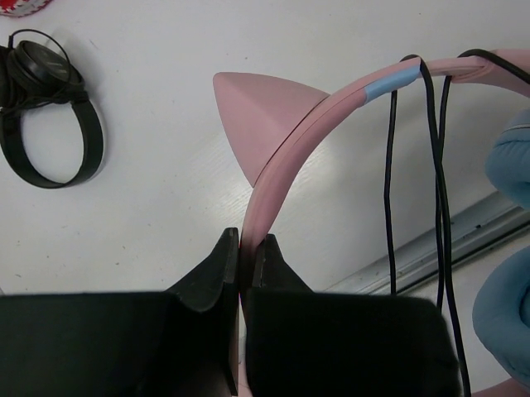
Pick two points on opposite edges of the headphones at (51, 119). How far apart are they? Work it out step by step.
Physical size ≈ 18.3 cm
Edge pixels: (51, 37), (51, 188)
Size in pixels = 188 − 37 = 151 px
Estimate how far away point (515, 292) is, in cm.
15.2
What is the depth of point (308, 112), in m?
0.122
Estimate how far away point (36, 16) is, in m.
0.391
